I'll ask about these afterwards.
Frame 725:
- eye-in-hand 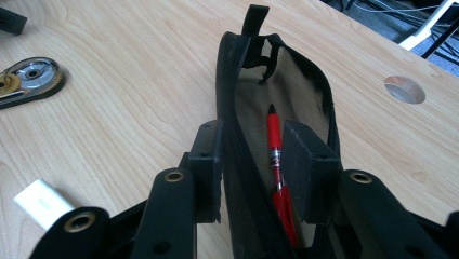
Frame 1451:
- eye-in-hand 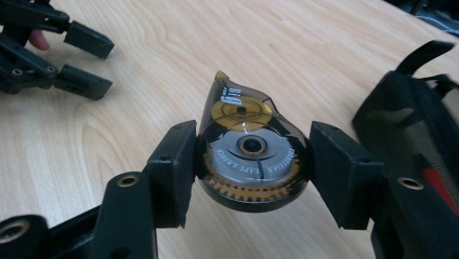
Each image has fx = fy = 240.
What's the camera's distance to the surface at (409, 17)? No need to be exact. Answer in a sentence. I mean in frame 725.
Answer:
The camera is 61 inches from the surface at (409, 17).
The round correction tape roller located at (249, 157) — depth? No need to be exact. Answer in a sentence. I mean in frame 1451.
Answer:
The camera is 3 inches from the round correction tape roller located at (249, 157).
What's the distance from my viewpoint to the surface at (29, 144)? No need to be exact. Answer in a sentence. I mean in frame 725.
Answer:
I'd estimate 8 inches.
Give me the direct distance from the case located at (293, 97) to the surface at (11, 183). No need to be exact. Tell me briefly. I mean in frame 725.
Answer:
~10 inches
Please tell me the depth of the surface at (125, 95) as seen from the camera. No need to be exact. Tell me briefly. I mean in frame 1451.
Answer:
Somewhere near 9 inches.
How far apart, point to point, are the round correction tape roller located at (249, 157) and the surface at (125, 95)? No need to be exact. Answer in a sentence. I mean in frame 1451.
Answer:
That's roughly 7 inches.
